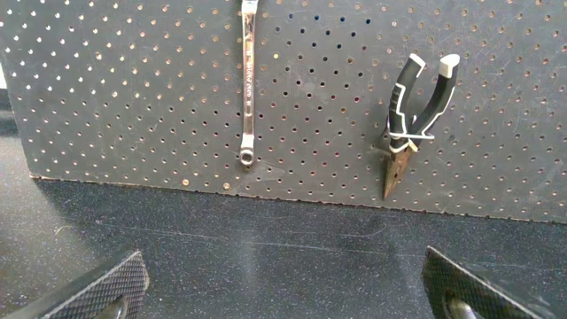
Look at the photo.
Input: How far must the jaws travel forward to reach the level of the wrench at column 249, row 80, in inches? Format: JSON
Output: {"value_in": 9.1}
